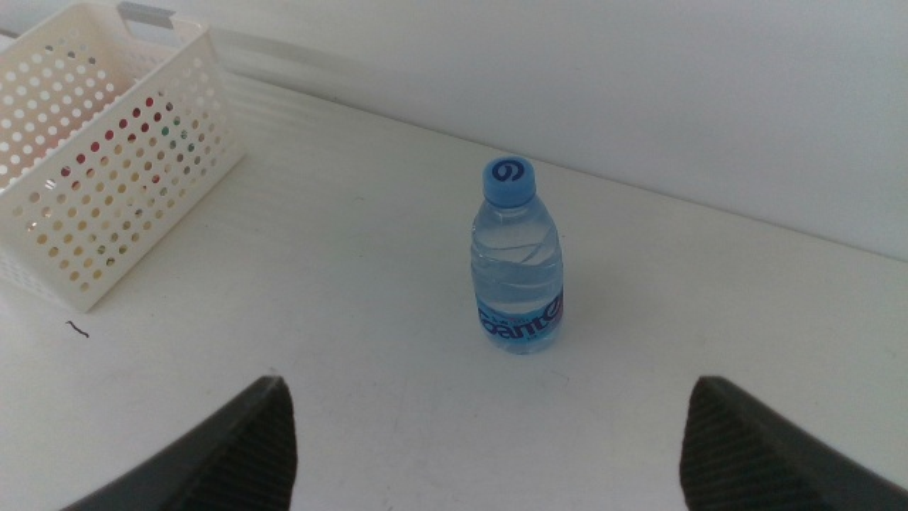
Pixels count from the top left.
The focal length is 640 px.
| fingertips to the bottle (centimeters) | 28.1 |
